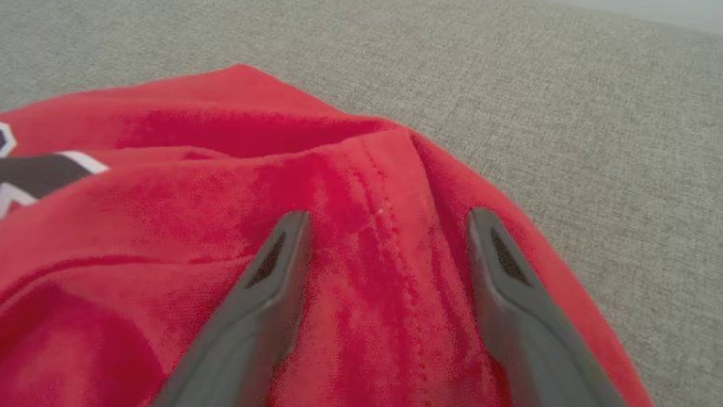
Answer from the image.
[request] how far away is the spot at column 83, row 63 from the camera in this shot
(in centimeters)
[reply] Looks like 21.7cm.
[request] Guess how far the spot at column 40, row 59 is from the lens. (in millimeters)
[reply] 228mm, roughly.
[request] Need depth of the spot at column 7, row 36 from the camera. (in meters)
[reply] Around 0.252m.
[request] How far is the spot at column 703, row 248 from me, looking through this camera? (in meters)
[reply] Maybe 0.113m.
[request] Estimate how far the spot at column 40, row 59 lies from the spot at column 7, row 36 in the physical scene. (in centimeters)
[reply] Roughly 4.6cm.
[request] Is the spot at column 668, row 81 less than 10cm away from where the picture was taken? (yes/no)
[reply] no
